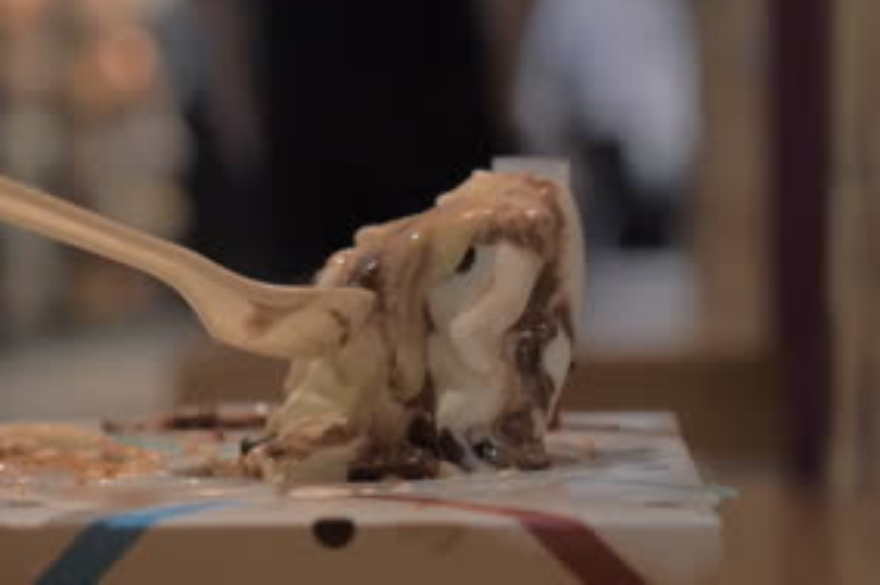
<question>Quick one: depth of the wooden fork at x=162, y=261?
A. 418 millimetres
B. 798 millimetres
C. 219 millimetres</question>
<answer>B</answer>
<question>Find the distance between the wooden spoon handle at x=44, y=215 and the camera.
A. 346 millimetres
B. 760 millimetres</question>
<answer>B</answer>
<question>Range to the melted ice cream at x=441, y=342?
A. 804 millimetres
B. 1255 millimetres</question>
<answer>A</answer>
